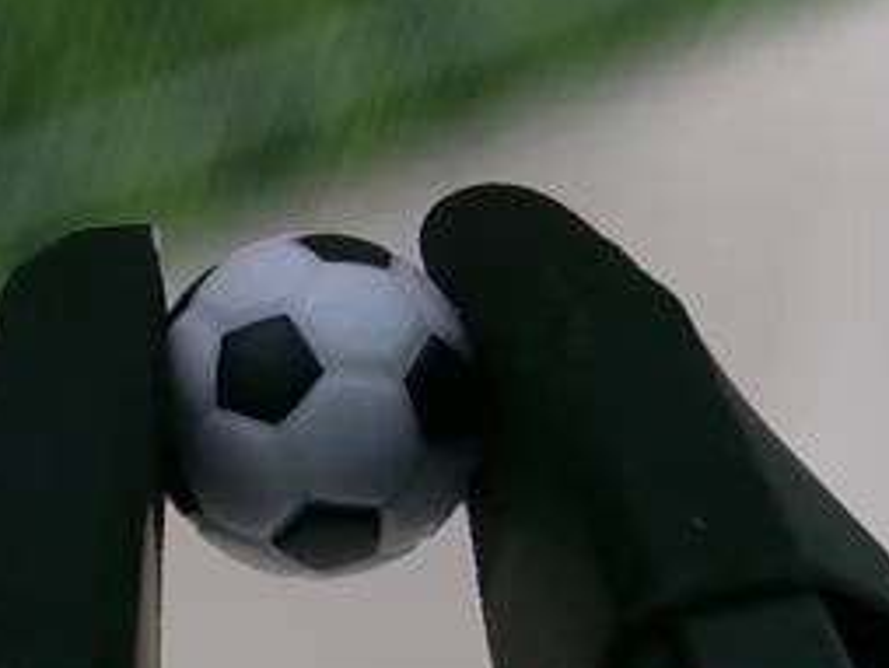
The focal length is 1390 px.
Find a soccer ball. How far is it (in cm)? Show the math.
Pixel: (316, 396)
Endpoints: (309, 238), (330, 576)
Size in the image = √((330 - 309)² + (576 - 238)²) = 339 px
True size ≈ 2.1 cm
Distance from the camera = focal length × true size / size in the image = 1390 × 2.1 / 339 = 8.6 cm
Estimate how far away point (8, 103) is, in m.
0.148
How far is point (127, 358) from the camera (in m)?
0.079
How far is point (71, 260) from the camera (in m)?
0.089
